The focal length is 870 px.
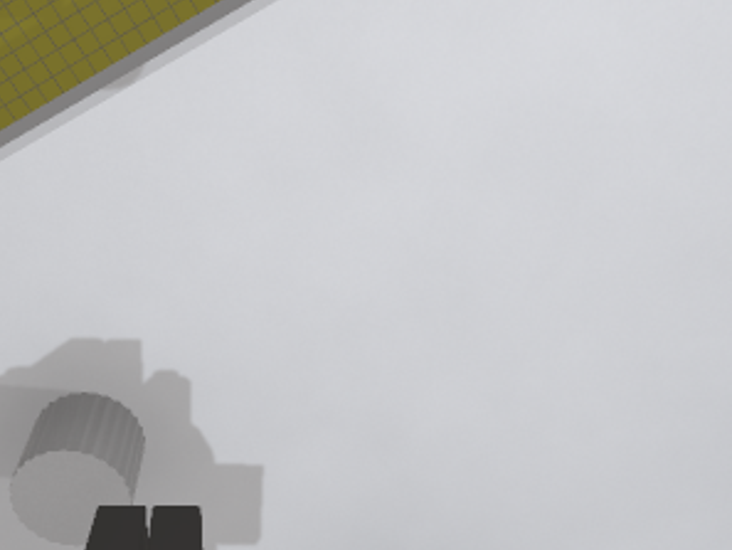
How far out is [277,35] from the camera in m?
0.156

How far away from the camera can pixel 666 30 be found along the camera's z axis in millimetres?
163

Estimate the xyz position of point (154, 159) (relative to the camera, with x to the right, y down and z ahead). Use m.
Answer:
(-0.041, -0.023, 0.164)

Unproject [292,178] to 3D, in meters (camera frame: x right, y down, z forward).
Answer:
(-0.015, -0.019, 0.168)

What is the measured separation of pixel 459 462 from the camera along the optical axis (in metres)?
0.203

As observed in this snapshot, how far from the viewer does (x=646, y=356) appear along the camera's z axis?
194 mm

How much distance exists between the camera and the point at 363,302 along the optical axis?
18.2 cm

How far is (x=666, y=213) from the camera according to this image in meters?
0.179

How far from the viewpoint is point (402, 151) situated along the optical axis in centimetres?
16.8

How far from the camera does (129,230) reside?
170 millimetres

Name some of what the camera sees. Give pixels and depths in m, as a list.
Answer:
- cap [77,467]: 0.170 m
